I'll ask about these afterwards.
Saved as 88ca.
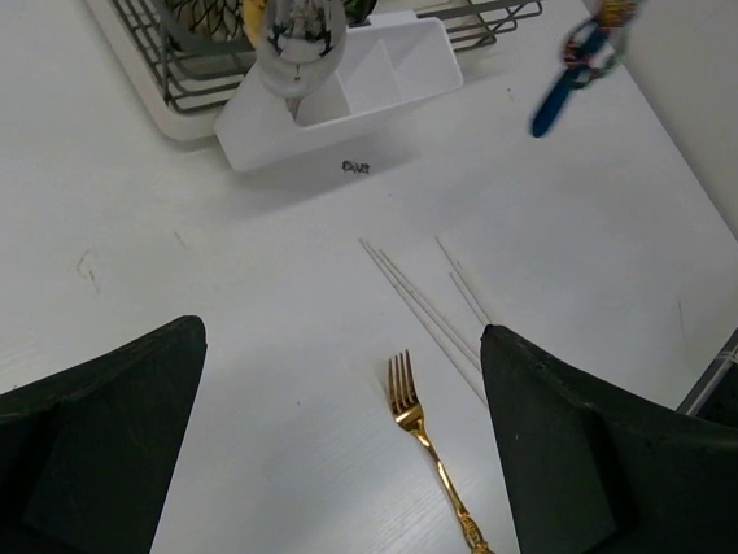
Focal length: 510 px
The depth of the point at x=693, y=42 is 71.3 cm.
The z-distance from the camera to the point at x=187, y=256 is 36.7 cm.
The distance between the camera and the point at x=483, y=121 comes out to 57.4 cm.
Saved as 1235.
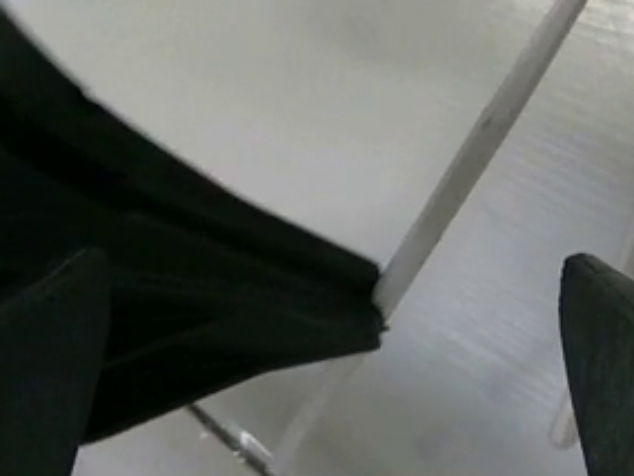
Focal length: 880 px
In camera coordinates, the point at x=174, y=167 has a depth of 18.2 cm.
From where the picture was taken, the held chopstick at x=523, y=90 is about 30.1 cm away.
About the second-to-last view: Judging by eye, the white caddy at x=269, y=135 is 30.6 cm from the camera.
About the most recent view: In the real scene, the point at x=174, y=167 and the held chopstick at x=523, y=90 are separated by 16.1 cm, point to point.
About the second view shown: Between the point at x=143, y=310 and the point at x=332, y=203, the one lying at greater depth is the point at x=332, y=203.
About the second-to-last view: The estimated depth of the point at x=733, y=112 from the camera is 70.9 cm.
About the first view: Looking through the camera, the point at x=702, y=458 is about 5.4 cm away.
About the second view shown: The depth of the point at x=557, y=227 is 30.2 cm.
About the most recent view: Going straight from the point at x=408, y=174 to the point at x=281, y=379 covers 11.4 cm.
